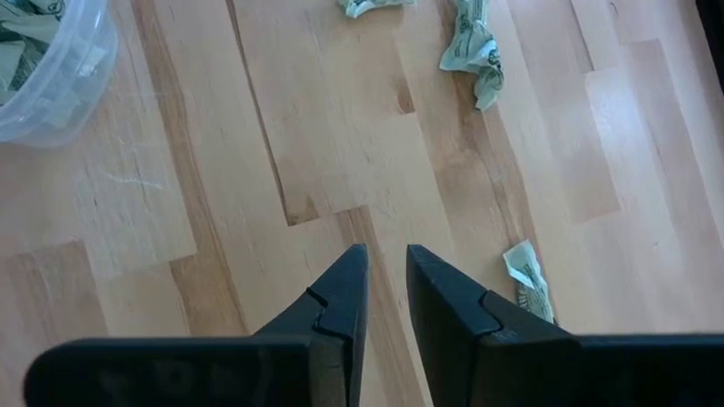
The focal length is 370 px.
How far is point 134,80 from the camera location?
17.3 centimetres

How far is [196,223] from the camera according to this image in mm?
174

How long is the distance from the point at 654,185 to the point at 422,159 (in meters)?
0.183

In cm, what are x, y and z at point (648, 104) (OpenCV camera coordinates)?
(21.3, -7.2, 26.9)

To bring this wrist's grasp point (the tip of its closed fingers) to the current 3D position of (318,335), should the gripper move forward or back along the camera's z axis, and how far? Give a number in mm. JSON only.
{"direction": "back", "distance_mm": 50}

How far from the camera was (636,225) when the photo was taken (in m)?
0.254

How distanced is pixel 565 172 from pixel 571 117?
0.129 ft

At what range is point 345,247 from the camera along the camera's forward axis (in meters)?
0.194

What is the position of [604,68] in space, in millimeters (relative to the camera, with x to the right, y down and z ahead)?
(174, -95, 260)

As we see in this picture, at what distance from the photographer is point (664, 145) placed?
269 millimetres

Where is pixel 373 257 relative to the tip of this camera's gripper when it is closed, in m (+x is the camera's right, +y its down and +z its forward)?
(-0.003, 0.011, 0.088)

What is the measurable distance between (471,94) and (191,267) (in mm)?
183

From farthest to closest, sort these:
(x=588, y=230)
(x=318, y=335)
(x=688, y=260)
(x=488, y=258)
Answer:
1. (x=688, y=260)
2. (x=588, y=230)
3. (x=488, y=258)
4. (x=318, y=335)

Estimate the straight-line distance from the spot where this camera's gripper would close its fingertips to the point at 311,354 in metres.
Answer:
0.072

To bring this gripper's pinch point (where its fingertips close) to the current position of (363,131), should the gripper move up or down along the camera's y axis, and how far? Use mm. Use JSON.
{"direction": "up", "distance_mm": 57}

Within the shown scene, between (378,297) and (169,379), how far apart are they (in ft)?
0.544

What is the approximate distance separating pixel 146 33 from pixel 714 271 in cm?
40.0

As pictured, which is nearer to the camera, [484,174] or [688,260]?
[484,174]

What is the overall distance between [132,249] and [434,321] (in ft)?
0.482

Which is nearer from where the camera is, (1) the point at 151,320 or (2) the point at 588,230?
(1) the point at 151,320

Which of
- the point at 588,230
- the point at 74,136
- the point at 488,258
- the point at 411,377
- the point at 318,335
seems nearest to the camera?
the point at 318,335

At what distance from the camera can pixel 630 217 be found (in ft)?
0.829

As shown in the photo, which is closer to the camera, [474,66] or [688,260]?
[474,66]

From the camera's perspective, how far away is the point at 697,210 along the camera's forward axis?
27.2 cm

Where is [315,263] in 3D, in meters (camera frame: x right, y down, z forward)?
(-0.022, 0.031, 0.188)

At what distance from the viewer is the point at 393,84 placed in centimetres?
21.1

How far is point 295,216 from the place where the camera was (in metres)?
0.188
